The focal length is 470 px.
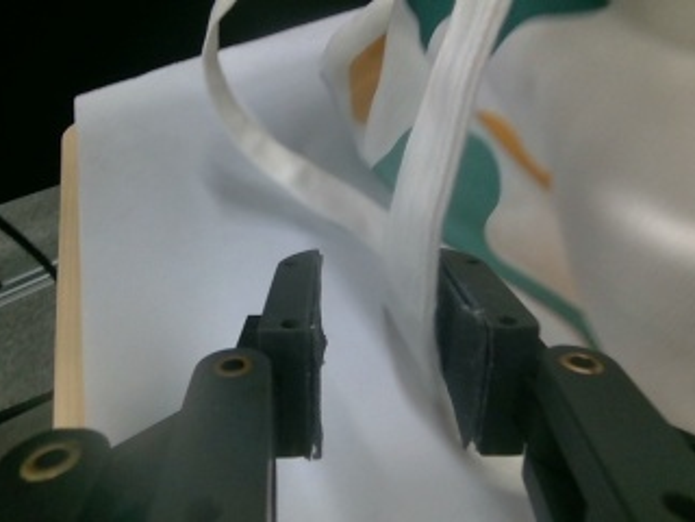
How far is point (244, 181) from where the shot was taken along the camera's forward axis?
0.985 ft

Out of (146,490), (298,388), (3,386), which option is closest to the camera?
(146,490)

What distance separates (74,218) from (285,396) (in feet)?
0.960

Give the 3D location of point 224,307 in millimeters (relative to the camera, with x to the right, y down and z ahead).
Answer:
(-62, 23, 236)

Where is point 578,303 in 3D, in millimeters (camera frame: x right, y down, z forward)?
(89, 16, 183)

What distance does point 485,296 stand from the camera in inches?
3.27

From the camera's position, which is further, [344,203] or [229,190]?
[229,190]

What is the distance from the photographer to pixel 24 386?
1.029 m

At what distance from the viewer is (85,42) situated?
1.023m

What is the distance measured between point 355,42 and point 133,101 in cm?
19.6

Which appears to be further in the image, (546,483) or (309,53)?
(309,53)

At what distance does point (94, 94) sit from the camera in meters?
0.414

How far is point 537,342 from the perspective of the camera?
0.242 ft

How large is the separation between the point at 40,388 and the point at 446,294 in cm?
119.0

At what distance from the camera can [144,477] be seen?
0.055m

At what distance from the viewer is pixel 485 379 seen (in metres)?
0.075

